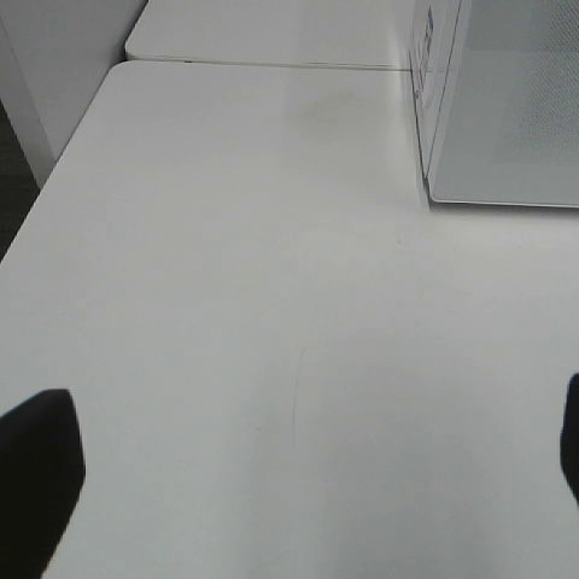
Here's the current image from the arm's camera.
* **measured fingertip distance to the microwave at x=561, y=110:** 41.2 centimetres.
